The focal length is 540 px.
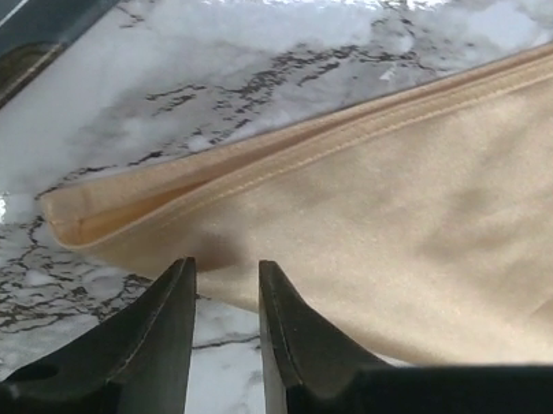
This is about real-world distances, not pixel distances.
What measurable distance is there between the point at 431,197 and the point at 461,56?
0.149 ft

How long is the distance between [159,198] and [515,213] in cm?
12.6

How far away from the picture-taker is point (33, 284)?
0.495 ft

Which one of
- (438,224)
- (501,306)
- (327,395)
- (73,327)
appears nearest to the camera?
(327,395)

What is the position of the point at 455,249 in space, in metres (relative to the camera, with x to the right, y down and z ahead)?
(0.063, 0.015, 0.193)

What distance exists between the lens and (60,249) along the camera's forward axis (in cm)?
14.9

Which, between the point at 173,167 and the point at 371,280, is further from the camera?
the point at 371,280

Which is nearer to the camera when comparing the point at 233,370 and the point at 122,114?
the point at 122,114

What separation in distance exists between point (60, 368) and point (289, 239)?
10.2 centimetres

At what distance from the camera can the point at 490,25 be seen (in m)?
0.16

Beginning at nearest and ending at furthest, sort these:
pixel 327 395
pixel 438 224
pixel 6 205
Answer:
1. pixel 327 395
2. pixel 6 205
3. pixel 438 224

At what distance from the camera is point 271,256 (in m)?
0.17

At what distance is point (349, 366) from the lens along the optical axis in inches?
3.04

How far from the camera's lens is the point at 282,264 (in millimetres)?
173

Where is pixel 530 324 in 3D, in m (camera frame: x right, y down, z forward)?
(0.104, 0.048, 0.224)

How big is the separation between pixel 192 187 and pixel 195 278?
0.03 m

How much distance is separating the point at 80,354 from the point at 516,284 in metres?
0.18

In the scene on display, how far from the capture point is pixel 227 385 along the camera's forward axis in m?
0.19

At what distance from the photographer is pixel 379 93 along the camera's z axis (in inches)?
6.31

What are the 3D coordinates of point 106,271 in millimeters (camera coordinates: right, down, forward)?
(-50, 19, 156)

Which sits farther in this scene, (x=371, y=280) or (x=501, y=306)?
(x=501, y=306)

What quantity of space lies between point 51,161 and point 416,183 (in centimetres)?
11.1

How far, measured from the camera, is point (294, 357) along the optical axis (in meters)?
0.08
